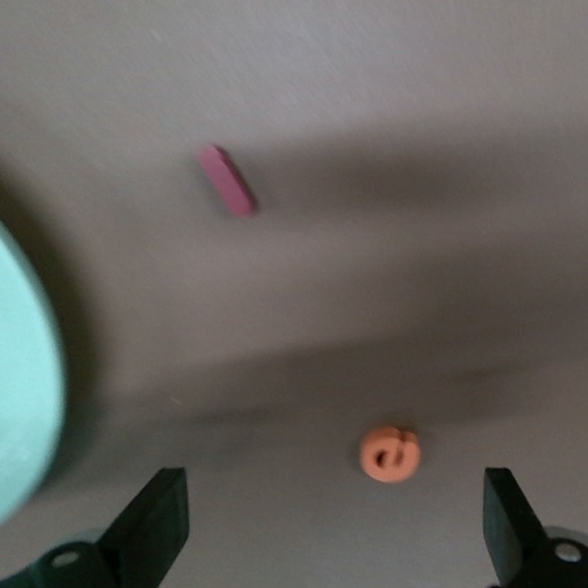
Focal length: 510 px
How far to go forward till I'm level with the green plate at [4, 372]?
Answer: Around 4.1 cm.
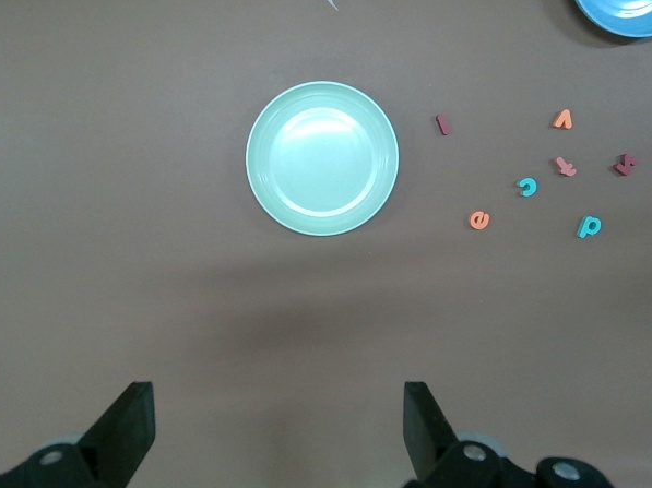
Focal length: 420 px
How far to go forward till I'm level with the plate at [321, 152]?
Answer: Around 41.2 cm.
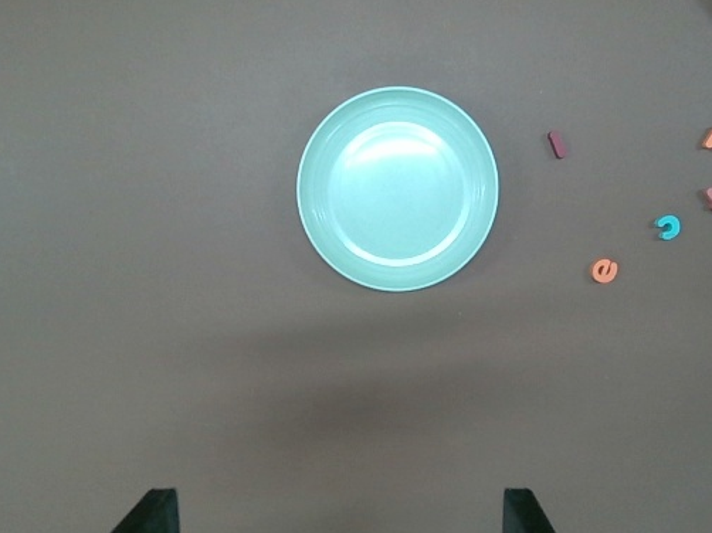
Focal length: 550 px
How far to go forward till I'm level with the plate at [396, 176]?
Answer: Around 40.3 cm.
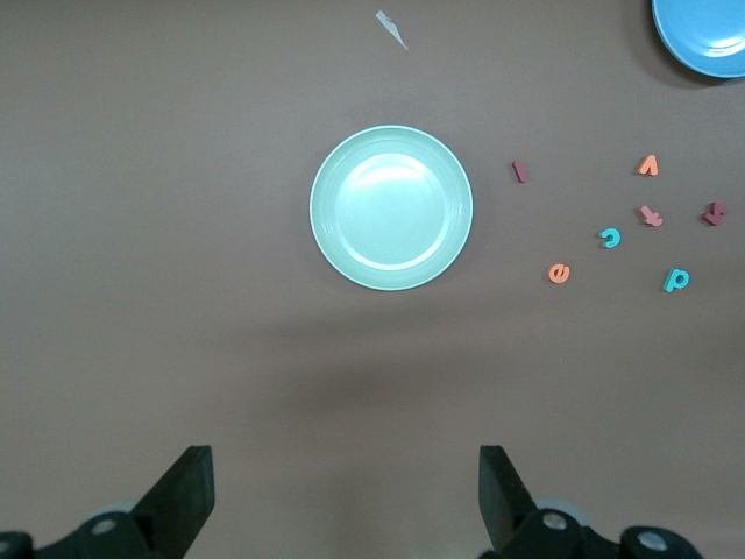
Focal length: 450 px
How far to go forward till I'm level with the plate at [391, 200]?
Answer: Around 41.1 cm.
